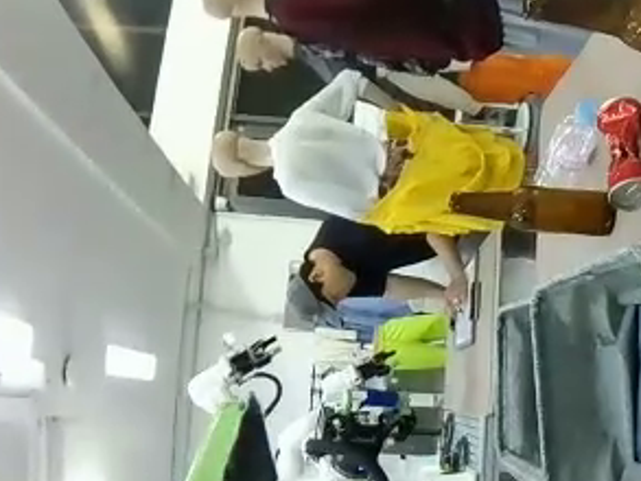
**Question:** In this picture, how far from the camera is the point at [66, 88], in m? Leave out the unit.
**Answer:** 3.528

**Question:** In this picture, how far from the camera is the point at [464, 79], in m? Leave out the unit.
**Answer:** 3.087

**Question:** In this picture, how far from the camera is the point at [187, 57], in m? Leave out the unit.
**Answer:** 5.630

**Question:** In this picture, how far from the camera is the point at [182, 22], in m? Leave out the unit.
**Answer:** 5.633

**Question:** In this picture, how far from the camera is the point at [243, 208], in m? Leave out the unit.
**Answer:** 5.729

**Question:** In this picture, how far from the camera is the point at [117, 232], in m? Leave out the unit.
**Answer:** 4.276

